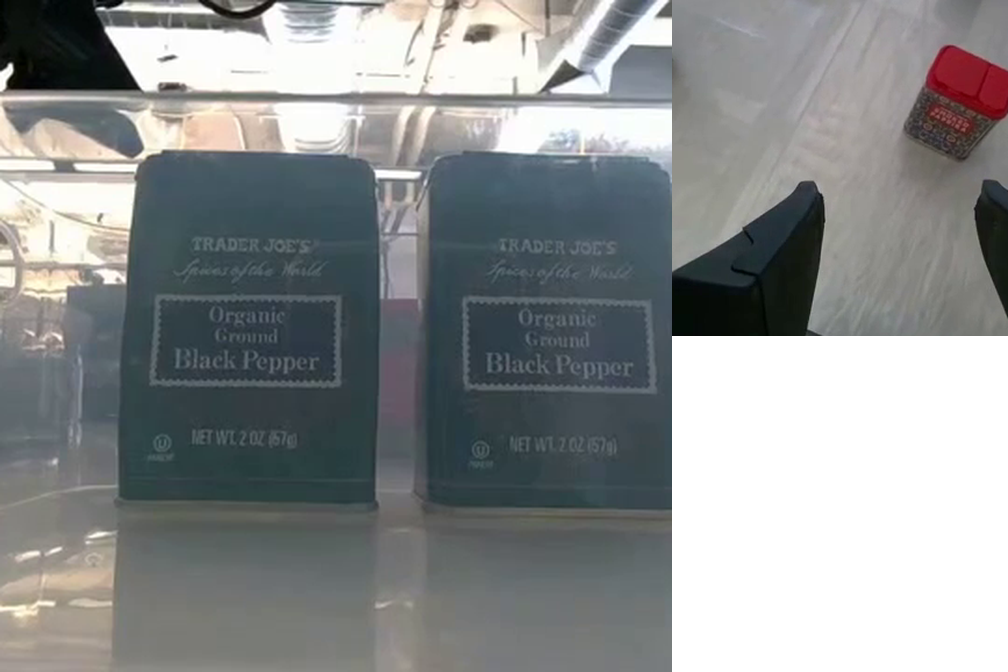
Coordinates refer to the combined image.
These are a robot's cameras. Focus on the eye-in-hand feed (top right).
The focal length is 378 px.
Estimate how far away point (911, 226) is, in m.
0.304
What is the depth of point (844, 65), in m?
0.371
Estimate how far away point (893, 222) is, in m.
0.303
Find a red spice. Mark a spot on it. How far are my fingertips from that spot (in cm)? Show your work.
Where the fingertips would meet: at (899, 202), depth ≈ 11.0 cm
Red spice: at (959, 104), depth ≈ 28.6 cm
Forward = object depth - fingertip depth = 28.6 - 11.0 = 17.6 cm
Right of the fingertips ≈ 6.3 cm
Down from the fingertips ≈ -4.4 cm
Straight-line distance = √(forward² + right² + down²) = √(17.6² + 6.3² + (-4.4)²) = 19.2 cm
